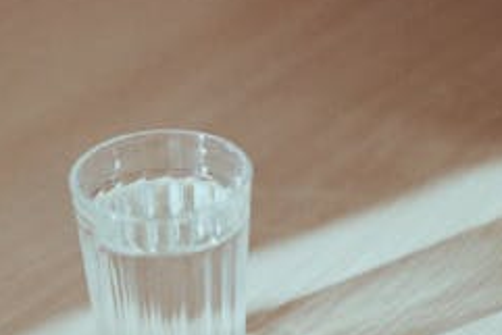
Find the distance between the glass of water at (167, 269) and the camera. [centimeters]
=> 95.2 centimeters.
Estimate depth: the glass rim. [centimeters]
=> 100.9 centimeters.
How far away from the viewer does pixel (436, 111) sit, in centimeters?
=> 116.0 centimeters.
Could you estimate how far pixel (400, 152) is from the camera, in centimeters?
=> 112.6 centimeters.
